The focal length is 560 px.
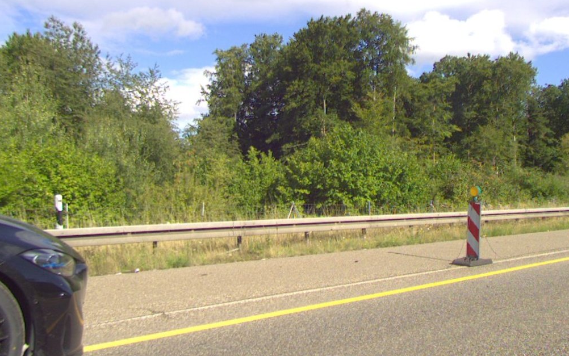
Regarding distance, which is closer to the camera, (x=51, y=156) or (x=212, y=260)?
(x=212, y=260)

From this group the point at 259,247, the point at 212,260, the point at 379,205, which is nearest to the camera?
the point at 212,260

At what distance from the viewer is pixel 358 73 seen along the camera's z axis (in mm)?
75323

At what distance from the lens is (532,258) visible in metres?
11.7

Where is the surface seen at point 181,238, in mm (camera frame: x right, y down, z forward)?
(-1988, 1119, 10844)

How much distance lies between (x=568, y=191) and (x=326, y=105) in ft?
125

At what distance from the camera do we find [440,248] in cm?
1327

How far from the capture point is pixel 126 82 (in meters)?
51.1

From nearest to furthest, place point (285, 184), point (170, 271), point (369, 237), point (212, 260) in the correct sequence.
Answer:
point (170, 271), point (212, 260), point (369, 237), point (285, 184)

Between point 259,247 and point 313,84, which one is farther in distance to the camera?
point 313,84

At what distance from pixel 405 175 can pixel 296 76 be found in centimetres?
5082

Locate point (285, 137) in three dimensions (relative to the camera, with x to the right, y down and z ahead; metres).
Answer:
(0.12, -5.22, 75.10)

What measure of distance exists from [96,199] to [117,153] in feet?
20.0

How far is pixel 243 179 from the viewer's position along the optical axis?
91.5 feet

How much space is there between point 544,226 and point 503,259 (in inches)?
364

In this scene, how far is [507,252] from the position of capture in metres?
12.5

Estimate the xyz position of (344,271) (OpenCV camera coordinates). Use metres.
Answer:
(1.02, 1.54, 9.63)

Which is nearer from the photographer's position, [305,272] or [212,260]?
[305,272]

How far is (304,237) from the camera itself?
1358 centimetres

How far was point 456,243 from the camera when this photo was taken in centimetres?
1447

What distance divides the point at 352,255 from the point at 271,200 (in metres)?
15.5

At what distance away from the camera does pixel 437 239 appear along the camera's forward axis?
15390 millimetres

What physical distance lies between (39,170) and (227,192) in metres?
9.72
